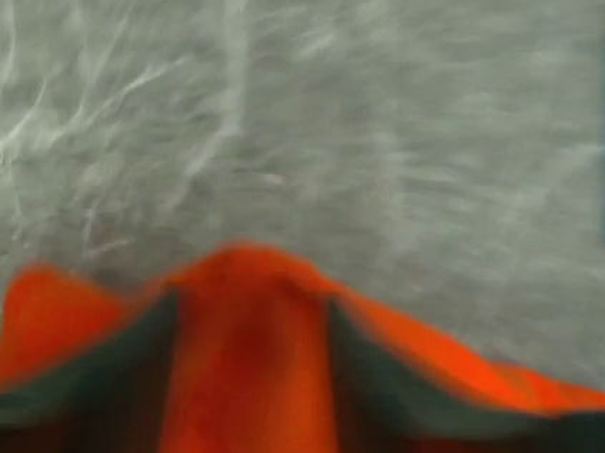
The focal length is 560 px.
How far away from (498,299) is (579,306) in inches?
3.97

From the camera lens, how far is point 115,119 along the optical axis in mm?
298

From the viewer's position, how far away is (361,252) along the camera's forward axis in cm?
38.0

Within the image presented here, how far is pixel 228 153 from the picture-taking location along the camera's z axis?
1.085 ft

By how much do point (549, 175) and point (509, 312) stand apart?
11.8cm

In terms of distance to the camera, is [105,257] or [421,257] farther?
[421,257]

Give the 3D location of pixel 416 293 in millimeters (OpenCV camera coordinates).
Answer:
(82, 48, 406)

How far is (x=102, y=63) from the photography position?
294 mm

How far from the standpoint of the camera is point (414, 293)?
404 mm

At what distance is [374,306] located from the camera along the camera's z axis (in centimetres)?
38.8

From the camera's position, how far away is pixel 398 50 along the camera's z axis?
1.272 feet

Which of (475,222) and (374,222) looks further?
(475,222)

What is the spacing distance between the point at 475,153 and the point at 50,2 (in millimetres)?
303

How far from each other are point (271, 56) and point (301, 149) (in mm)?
59

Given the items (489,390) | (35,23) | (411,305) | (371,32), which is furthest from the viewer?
(489,390)

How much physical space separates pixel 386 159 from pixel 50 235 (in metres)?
0.22

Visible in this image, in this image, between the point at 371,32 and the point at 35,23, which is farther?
the point at 371,32

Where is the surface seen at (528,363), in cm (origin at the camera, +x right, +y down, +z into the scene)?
(18.6, 11.3, 46.7)

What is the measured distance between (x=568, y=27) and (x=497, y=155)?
133 mm

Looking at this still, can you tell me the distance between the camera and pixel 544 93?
45.9 cm

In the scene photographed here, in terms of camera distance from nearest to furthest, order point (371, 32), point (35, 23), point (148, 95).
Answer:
point (35, 23)
point (148, 95)
point (371, 32)

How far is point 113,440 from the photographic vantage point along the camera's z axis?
0.09m

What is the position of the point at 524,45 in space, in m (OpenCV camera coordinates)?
(0.172, -0.142, 0.446)
